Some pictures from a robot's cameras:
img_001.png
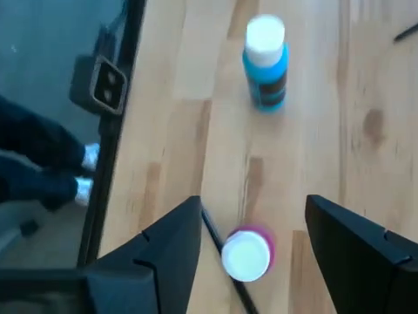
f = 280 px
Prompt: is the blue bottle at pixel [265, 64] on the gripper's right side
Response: yes

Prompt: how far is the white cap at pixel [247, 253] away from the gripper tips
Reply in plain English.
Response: Straight-line range from the fingertips to the white cap at pixel [247, 253]: 60 mm.

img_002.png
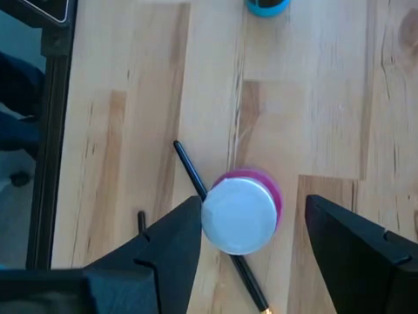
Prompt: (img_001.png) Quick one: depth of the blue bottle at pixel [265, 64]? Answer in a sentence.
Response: The photo places the blue bottle at pixel [265, 64] at a depth of 196 mm.

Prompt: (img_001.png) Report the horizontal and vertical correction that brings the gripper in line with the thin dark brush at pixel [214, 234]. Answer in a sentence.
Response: Getting the TCP in line with the thin dark brush at pixel [214, 234] takes 26 mm left and 102 mm down.

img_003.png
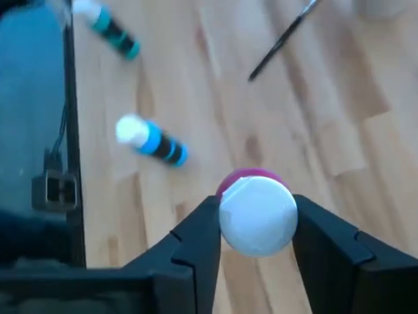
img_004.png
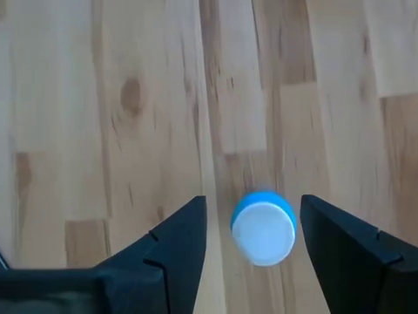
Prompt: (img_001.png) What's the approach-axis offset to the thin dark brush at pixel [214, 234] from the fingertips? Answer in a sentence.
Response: The approach depth from the fingertips to the thin dark brush at pixel [214, 234] is about 120 mm.

